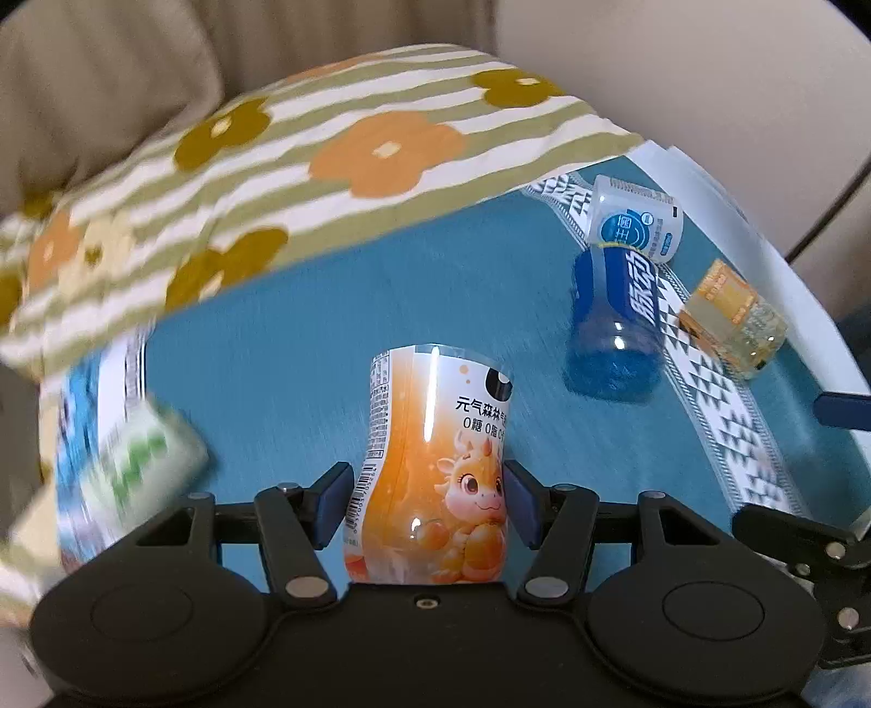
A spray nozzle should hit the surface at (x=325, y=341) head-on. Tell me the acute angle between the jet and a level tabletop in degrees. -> 90
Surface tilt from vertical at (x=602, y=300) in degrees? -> 56
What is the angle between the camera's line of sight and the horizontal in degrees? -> 61
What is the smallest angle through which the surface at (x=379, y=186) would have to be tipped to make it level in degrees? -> 3
